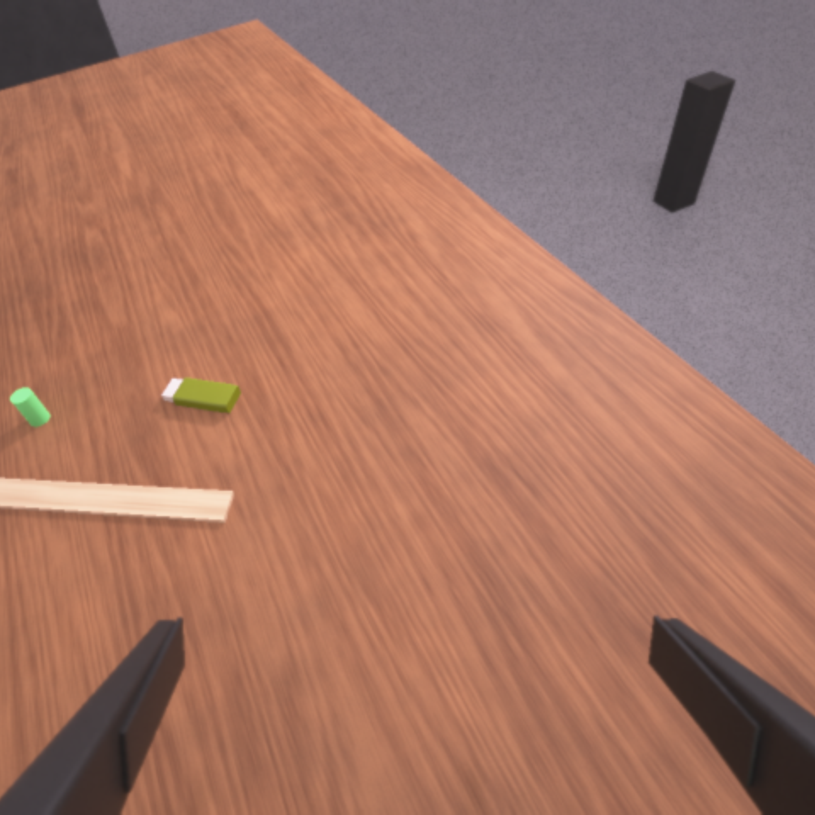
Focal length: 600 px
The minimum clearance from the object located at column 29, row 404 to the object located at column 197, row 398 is 8.4 cm.
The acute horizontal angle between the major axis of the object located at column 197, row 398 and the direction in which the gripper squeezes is 17°.
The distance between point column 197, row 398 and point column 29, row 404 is 11.4 cm.
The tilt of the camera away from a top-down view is 41°.
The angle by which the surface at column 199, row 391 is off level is 1°.
